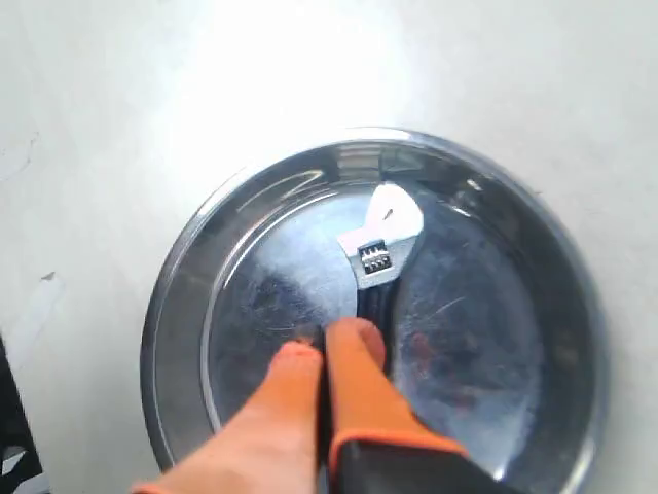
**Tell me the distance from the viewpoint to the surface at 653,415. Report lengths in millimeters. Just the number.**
246

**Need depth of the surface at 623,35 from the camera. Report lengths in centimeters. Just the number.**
28.6

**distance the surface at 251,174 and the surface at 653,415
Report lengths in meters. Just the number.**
0.236

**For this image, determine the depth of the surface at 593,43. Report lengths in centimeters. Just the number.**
28.9

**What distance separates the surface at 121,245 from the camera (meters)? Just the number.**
0.336

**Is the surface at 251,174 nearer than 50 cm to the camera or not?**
Yes

